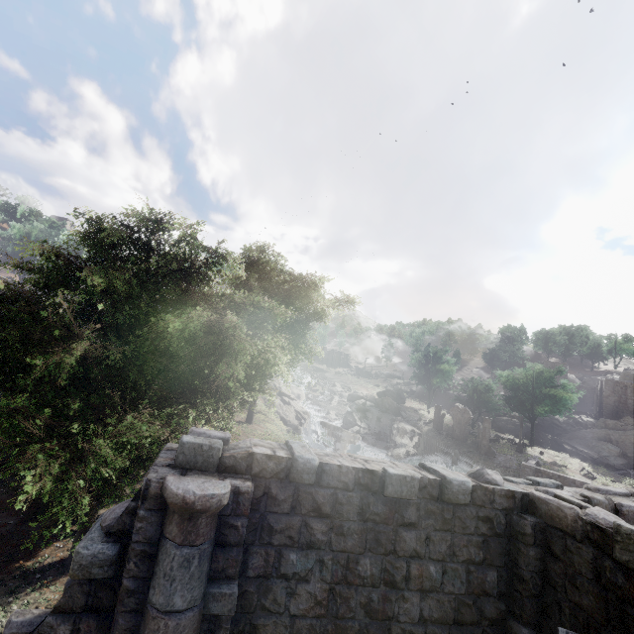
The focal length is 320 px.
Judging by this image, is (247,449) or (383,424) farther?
(383,424)

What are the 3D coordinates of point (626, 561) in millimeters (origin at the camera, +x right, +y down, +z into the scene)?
(3860, 3045, 3953)

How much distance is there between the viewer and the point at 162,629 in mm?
3391

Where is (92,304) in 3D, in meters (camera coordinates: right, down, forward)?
(-6.59, -0.36, 9.30)

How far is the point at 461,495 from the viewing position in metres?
4.91

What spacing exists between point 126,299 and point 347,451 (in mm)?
36172

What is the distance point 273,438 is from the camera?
20.5 m

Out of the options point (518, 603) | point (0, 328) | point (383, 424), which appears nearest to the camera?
point (518, 603)

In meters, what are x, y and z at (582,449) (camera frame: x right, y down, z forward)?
(41.30, 20.53, 49.22)

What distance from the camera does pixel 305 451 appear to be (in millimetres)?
4715

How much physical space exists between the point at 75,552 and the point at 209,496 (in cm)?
174

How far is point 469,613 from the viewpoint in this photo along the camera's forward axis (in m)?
4.80

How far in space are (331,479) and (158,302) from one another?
7257 mm

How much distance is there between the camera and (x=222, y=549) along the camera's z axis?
3.88m

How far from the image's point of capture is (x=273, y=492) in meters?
4.38

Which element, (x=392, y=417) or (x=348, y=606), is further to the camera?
(x=392, y=417)

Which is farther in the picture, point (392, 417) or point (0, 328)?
point (392, 417)

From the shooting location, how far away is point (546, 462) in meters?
39.9

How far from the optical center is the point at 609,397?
178 feet

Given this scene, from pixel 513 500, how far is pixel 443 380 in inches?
2475

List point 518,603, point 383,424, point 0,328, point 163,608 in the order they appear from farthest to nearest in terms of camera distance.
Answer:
point 383,424 → point 0,328 → point 518,603 → point 163,608

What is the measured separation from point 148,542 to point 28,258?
270 feet

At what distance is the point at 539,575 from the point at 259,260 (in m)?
19.7
